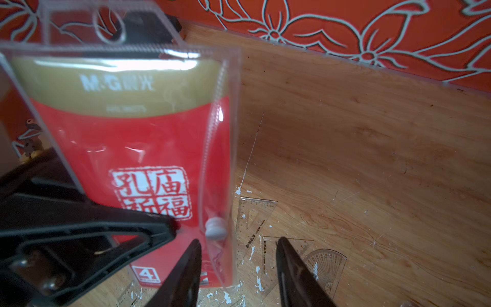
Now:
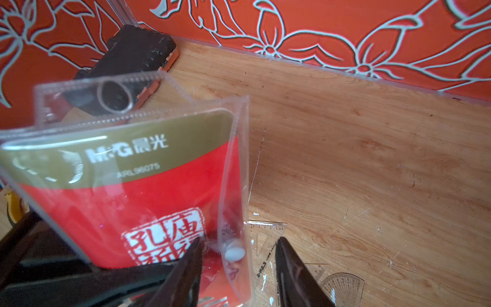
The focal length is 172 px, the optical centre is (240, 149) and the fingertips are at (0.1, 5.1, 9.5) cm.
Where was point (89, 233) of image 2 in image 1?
[83, 163]
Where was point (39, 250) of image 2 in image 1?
[48, 173]
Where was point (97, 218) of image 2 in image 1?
[88, 149]
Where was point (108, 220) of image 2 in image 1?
[97, 153]
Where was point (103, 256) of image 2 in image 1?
[94, 189]
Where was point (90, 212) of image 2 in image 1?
[83, 141]
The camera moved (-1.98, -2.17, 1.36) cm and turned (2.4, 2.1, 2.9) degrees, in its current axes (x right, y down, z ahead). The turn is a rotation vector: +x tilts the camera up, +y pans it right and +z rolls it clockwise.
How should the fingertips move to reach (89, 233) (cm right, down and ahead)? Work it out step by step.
In image 1: (83, 163)
Lens distortion: small, but non-square pixels can throw off triangulation
Estimated depth ≈ 8.0 cm
Right of the camera ≈ -7.0 cm
Down from the camera ≈ 3.6 cm
From the fingertips = (right, down, depth) - fingertips = (-7.0, 3.6, 8.0) - (0.1, 5.1, 9.5) = (-7.1, -1.5, -1.5) cm
Is that point where the fingertips would close? no
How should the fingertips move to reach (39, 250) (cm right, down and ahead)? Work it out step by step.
In image 1: (48, 173)
Lens distortion: small
Without the rotation = (48, 173) rotated by (-2.4, -2.1, -2.9) degrees = (33, 192)
Disparity in y = 192 - 250 = -58 px
Pixels from centre = 192 - 149 = 43 px
Depth = (focal length × move down - pixels from centre × move ahead) / disparity = (172 × (-2.17) - 43 × 1.36) / (-58) = (-373.24 - 58.48) / (-58) = -431.72 / (-58) = 7.4 cm
Right of the camera ≈ -8.6 cm
Down from the camera ≈ 4.1 cm
From the fingertips = (right, down, depth) - fingertips = (-8.6, 4.1, 7.4) - (0.1, 5.1, 9.5) = (-8.7, -1.0, -2.1) cm
Is that point where the fingertips would close? no
